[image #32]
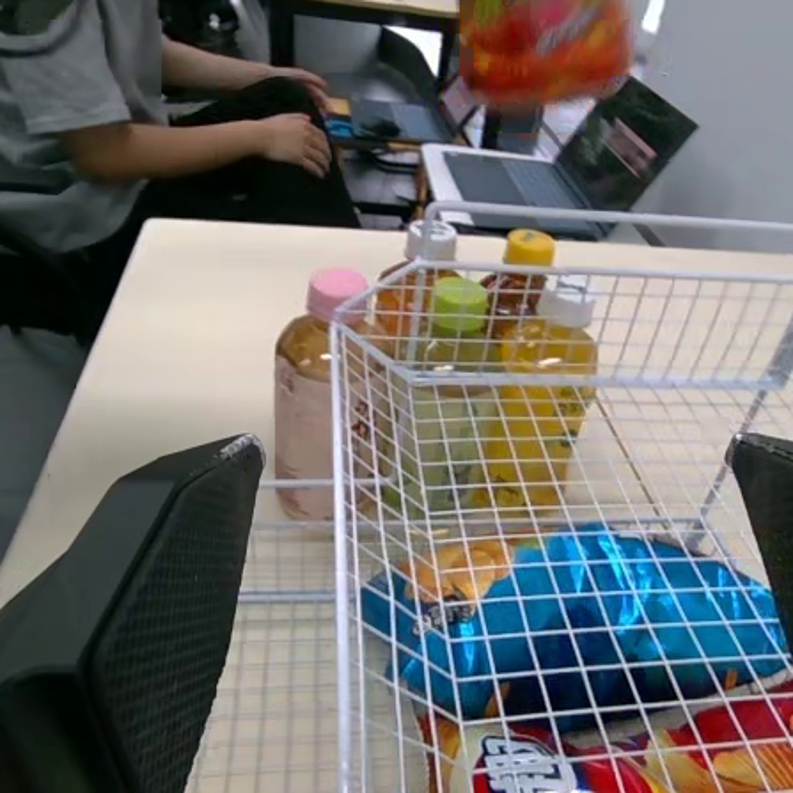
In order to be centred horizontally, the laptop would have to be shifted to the left.
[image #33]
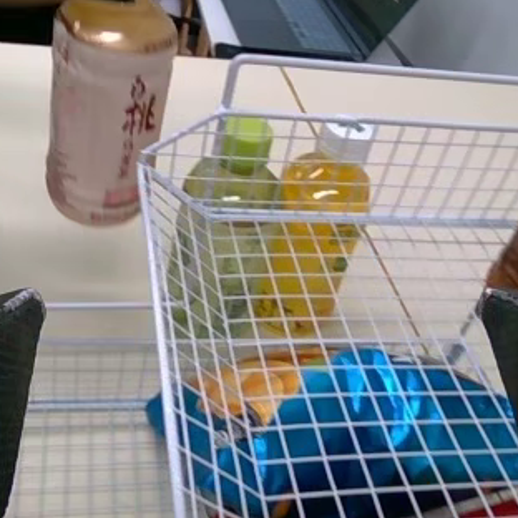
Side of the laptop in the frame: right.
